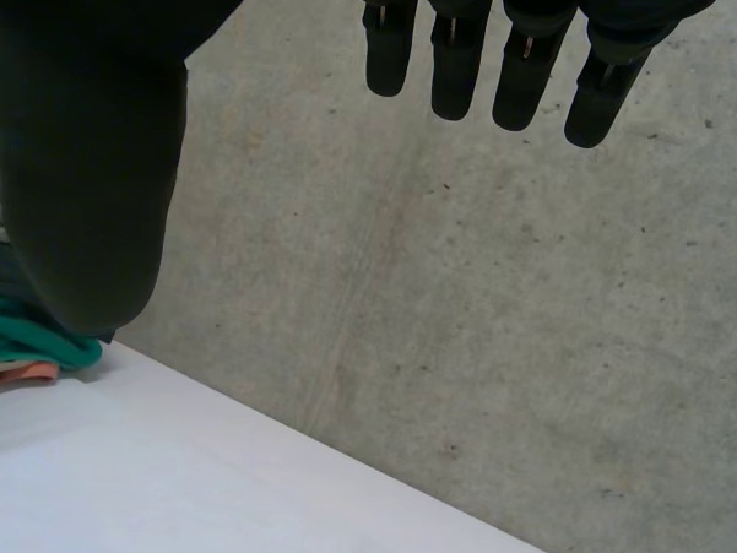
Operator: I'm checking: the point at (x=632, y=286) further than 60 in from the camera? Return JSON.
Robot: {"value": false}
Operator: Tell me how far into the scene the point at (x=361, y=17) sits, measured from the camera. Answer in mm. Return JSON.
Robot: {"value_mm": 749}
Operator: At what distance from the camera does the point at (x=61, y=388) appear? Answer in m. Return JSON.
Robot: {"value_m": 0.619}
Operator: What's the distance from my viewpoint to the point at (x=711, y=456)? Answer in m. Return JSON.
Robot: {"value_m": 0.591}
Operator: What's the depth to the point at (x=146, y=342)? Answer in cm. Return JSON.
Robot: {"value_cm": 84.5}
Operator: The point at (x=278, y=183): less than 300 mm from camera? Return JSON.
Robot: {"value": false}
